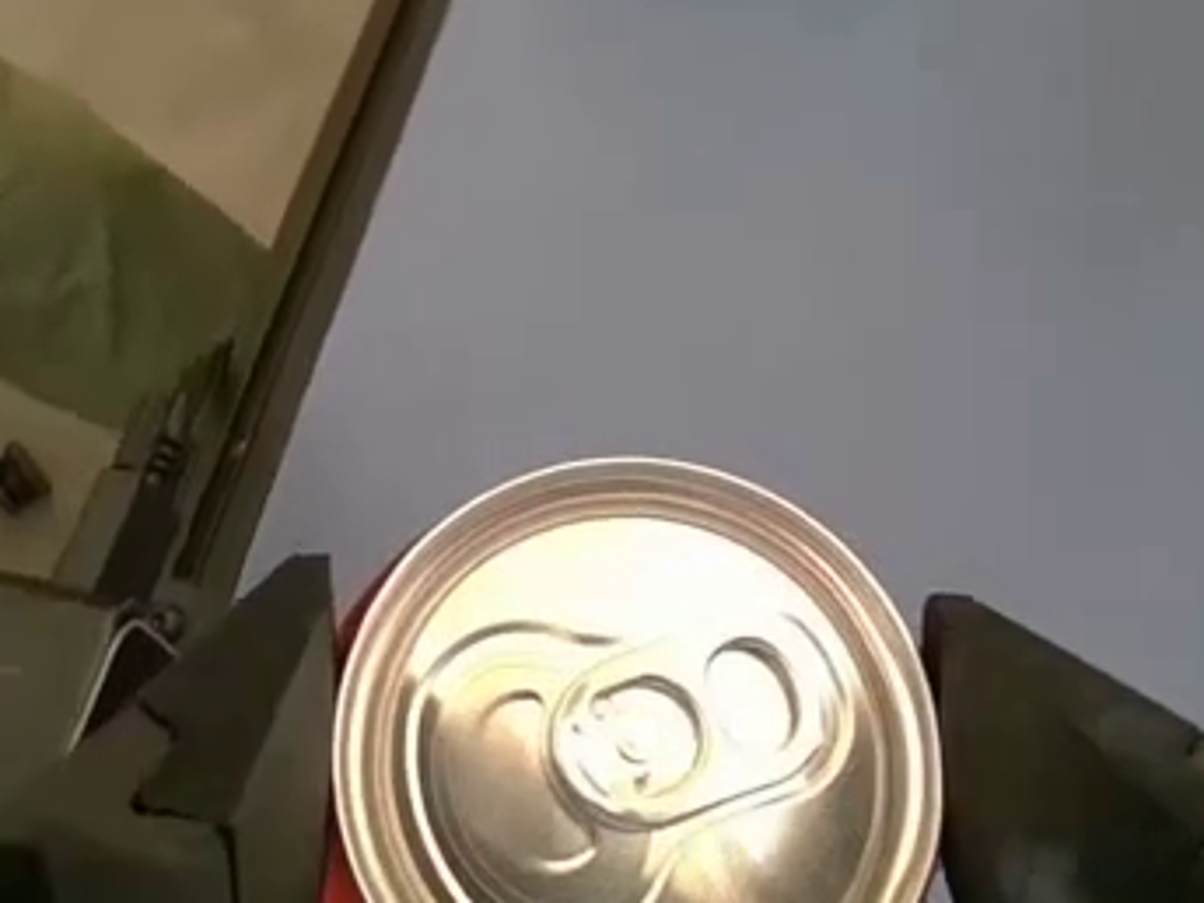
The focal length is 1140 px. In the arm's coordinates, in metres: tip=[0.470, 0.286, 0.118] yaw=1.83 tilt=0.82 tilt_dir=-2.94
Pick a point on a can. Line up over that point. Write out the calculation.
Can: pixel (638, 729)
Where the gripper would land: (645, 645)
Offset right in the image ≈ -0.004 m
Offset up in the image ≈ -0.012 m
Image right, in the arm's axes = (cos(yaw), sin(yaw)) = (cos(1.83), sin(1.83)) = (-0.256, 0.967)
Image up, in the arm's axes = (-sin(yaw), cos(yaw)) = (-0.967, -0.256)
Move = offset right × image right + offset up × image up = -0.004 × (-0.256, 0.967) + (-0.012) × (-0.967, -0.256) = (0.013, -0.001) m
Target = tip + move = (0.470, 0.286) + (0.013, -0.001) = (0.483, 0.285) m
Length of the move = √(0.013² + (-0.001)²) = 0.013 m
Already lined up (within 0.02 m)? 0.013 < 0.02, so yes
